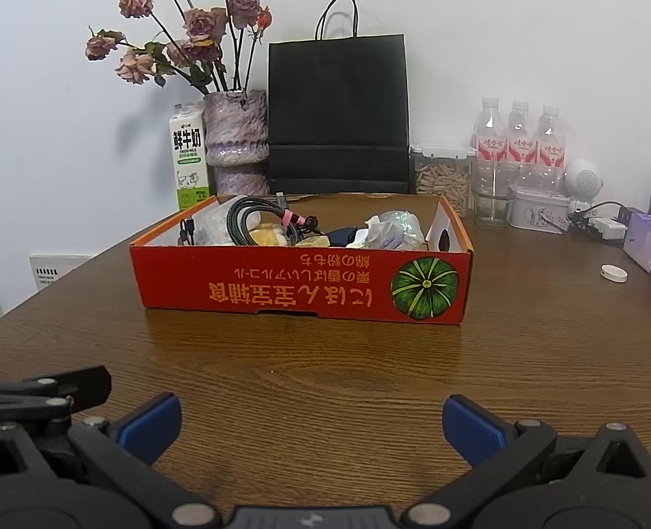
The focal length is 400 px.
Find the depth of the spot at (228, 302). [centimetres]
Approximately 38.2 centimetres.
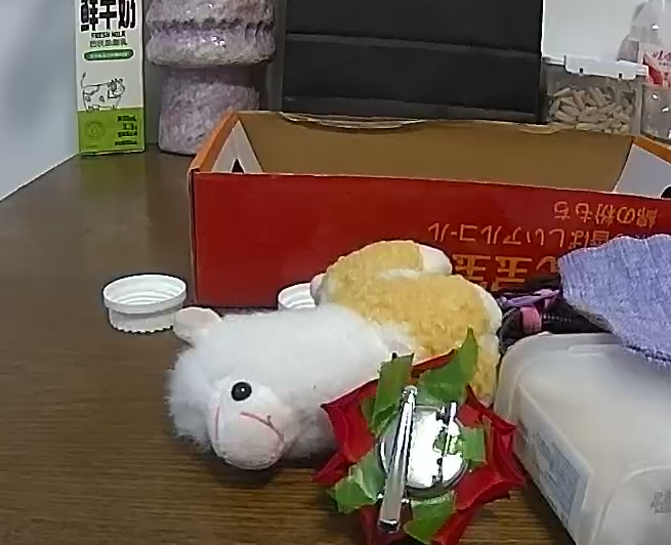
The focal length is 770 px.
Find the depth of the spot at (211, 513). [centimetres]
Approximately 23.8 centimetres.
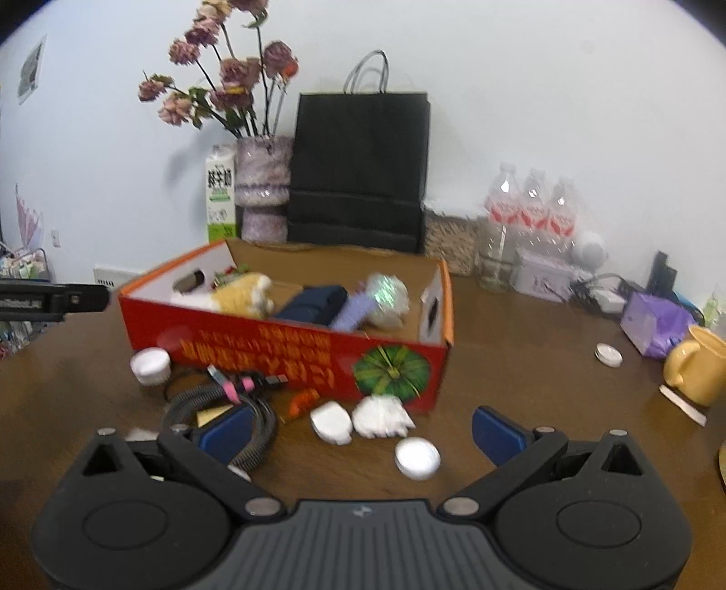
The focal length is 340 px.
Find the depth of the spot at (457, 183). [centimetres]
Approximately 63.1 centimetres.
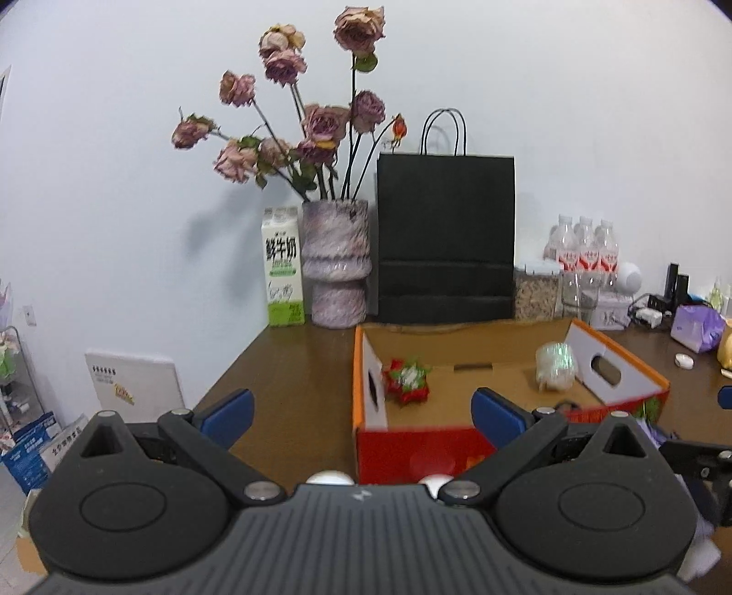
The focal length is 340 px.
Find the depth of the spot at (482, 99). [centimetres]
Approximately 61.4 centimetres.
